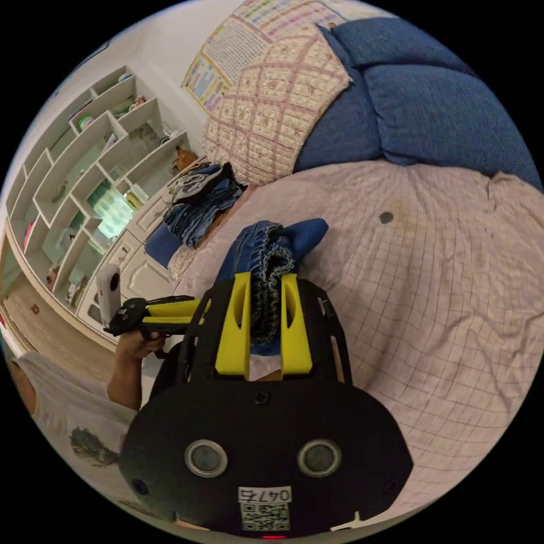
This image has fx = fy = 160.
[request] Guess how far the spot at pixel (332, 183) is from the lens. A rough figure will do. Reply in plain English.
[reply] Roughly 52 centimetres.
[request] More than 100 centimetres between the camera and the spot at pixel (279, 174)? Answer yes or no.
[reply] no
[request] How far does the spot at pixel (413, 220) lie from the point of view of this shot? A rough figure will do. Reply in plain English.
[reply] Maybe 27 centimetres.
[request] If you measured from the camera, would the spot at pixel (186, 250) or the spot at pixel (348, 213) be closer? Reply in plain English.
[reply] The spot at pixel (348, 213) is closest.
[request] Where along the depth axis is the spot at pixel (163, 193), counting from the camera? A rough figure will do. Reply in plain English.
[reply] Roughly 138 centimetres.
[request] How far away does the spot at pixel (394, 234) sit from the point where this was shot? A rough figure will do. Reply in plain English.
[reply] The spot at pixel (394, 234) sits about 28 centimetres away.
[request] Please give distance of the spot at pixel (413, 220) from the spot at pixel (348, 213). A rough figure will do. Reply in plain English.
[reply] approx 18 centimetres
